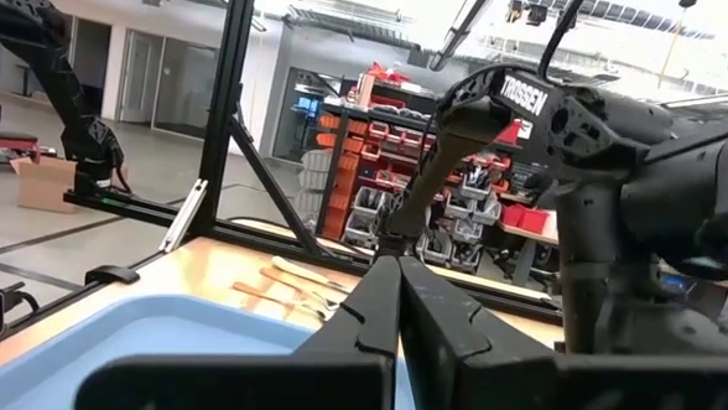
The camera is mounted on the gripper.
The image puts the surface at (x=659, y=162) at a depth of 22.9 centimeters.
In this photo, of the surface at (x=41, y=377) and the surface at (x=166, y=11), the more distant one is the surface at (x=166, y=11).
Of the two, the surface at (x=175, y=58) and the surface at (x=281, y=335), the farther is the surface at (x=175, y=58).
